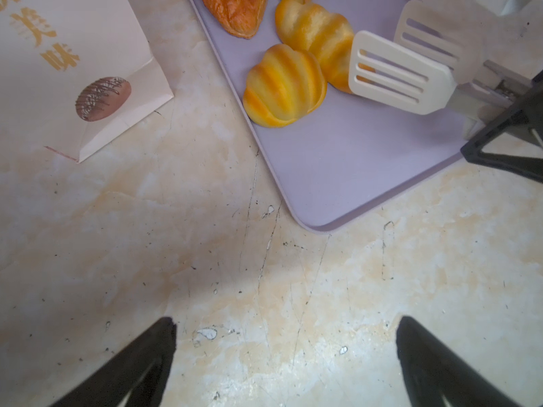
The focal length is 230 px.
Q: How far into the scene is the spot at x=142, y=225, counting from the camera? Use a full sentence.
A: The estimated depth of the spot at x=142, y=225 from the camera is 223 millimeters.
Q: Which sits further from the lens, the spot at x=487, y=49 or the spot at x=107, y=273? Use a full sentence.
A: Between the spot at x=107, y=273 and the spot at x=487, y=49, the one lying at greater depth is the spot at x=487, y=49.
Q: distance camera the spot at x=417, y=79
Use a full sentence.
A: The image puts the spot at x=417, y=79 at a depth of 177 millimeters.
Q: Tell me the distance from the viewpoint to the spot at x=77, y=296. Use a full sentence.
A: The estimated depth of the spot at x=77, y=296 from the camera is 209 millimeters.
